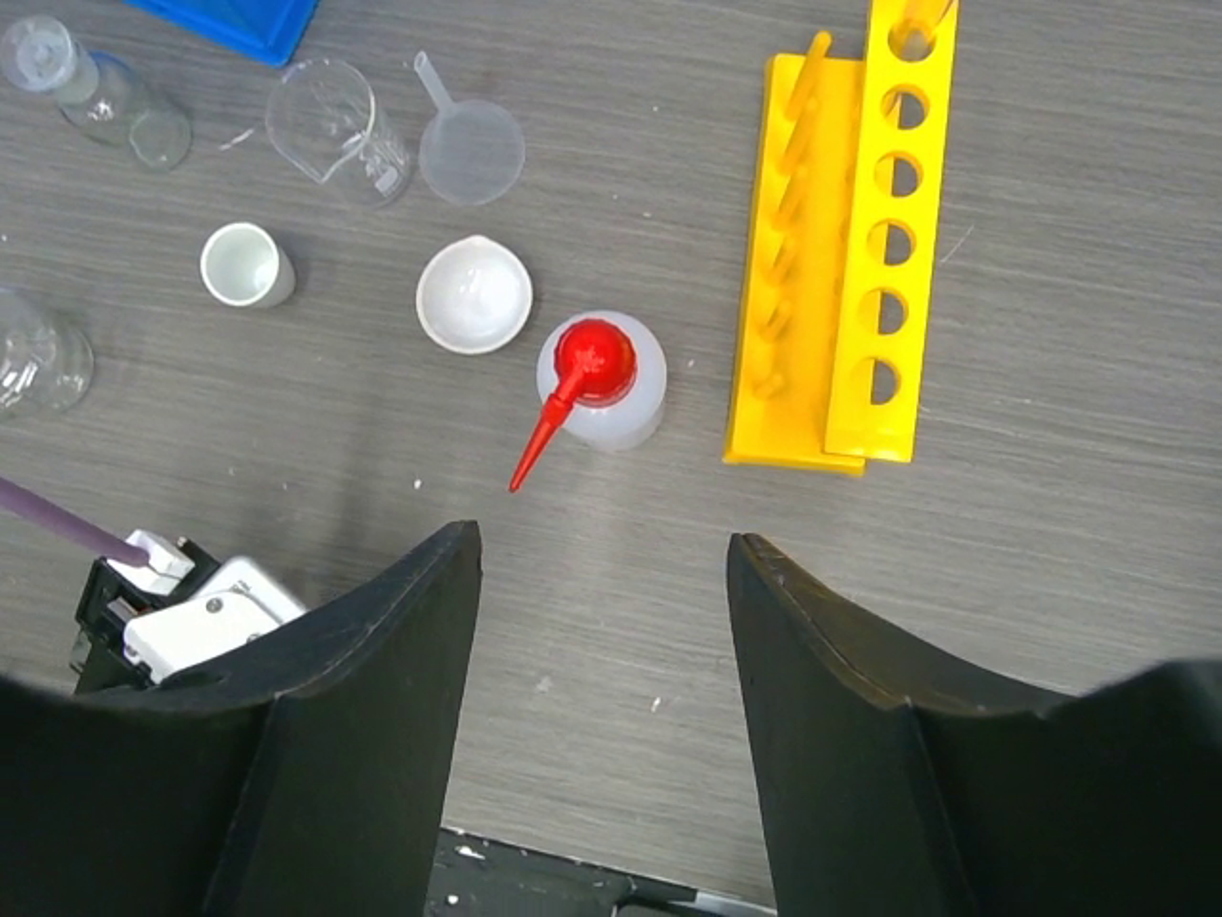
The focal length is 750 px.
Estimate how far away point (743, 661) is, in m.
0.13
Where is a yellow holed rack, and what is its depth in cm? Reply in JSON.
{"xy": [860, 138], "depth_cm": 34.1}
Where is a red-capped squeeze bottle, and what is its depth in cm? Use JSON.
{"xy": [600, 373], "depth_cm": 28.7}
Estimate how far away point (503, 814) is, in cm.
42.4
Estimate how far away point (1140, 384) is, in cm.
41.3
